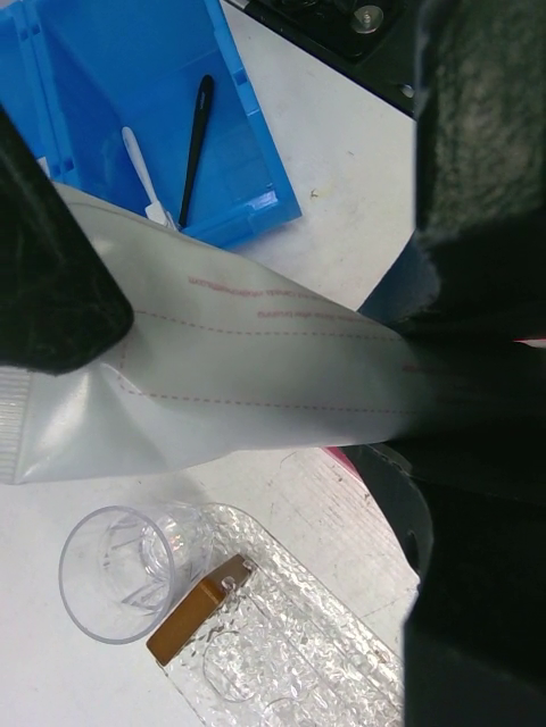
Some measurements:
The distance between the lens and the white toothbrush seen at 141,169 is 0.408 metres.
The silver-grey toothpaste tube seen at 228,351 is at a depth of 0.077 metres.
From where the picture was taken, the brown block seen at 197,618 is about 0.277 metres away.
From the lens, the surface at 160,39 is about 0.416 metres away.
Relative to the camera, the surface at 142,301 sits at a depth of 0.073 metres.
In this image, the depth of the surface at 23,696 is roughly 0.379 metres.
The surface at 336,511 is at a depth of 0.349 metres.
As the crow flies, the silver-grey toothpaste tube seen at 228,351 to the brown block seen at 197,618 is 0.261 metres.
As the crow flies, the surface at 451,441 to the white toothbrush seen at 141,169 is 0.406 metres.
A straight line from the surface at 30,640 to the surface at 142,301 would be 0.446 metres long.
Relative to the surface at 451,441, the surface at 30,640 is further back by 0.297 metres.
